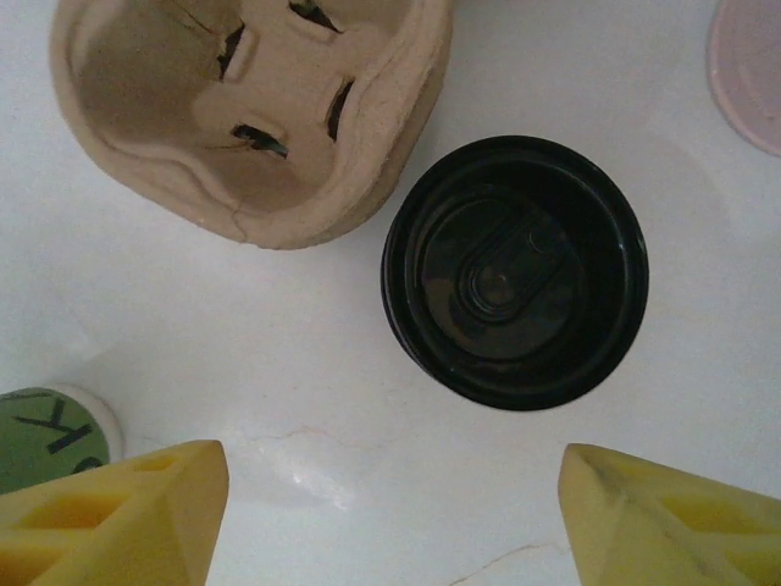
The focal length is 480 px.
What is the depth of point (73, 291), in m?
0.230
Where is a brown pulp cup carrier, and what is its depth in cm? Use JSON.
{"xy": [266, 119], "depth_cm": 16.9}
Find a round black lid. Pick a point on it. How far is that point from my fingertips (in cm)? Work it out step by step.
Where the fingertips would meet: at (395, 464), depth ≈ 9.4 cm
Round black lid: at (516, 261), depth ≈ 17.1 cm
Ahead = object depth − fingertip depth = 17.1 − 9.4 = 7.7 cm
Right of the fingertips ≈ 4.5 cm
Down from the fingertips ≈ -4.5 cm
Straight-line distance = √(ahead² + right² + down²) = √(7.7² + 4.5² + (-4.5)²) = 10.0 cm
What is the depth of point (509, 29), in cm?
20.2
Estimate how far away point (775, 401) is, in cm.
21.1
